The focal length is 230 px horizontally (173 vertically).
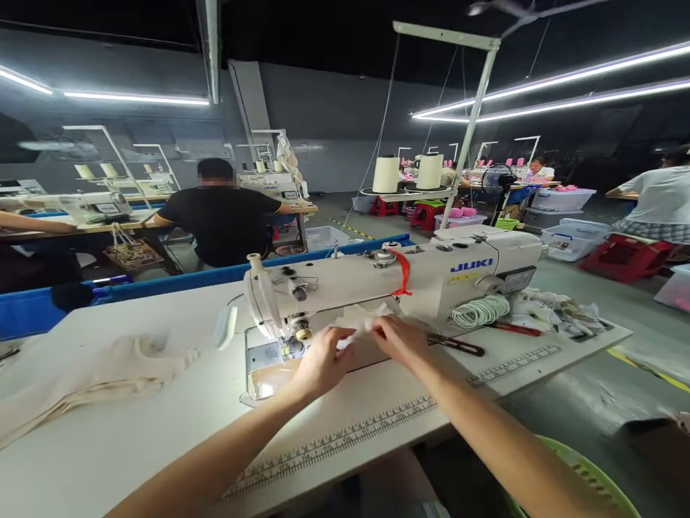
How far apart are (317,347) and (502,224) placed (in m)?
3.37

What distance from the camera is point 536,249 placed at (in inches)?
17.22

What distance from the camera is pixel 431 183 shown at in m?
0.60

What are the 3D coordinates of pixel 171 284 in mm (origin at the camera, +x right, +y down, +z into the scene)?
(-519, 102, 677)

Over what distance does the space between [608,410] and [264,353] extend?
1539mm

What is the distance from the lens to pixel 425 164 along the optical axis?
1.882 ft

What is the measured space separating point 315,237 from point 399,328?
2147mm

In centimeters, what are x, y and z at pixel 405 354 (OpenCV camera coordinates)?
(9.3, 19.4, 34.8)

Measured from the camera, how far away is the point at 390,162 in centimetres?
53.7

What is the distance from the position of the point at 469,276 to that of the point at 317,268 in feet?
0.90

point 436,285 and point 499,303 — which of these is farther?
point 499,303

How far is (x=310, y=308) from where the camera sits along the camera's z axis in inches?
12.85

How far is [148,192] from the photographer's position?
269.9cm

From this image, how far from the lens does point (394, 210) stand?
4.01 metres

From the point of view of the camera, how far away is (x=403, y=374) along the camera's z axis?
44.5cm

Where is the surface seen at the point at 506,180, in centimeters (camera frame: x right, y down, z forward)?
(169.0, -108.6, 236.5)

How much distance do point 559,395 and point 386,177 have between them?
54.51 inches

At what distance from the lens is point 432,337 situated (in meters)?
0.43

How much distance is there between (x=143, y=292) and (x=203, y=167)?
1.02 meters
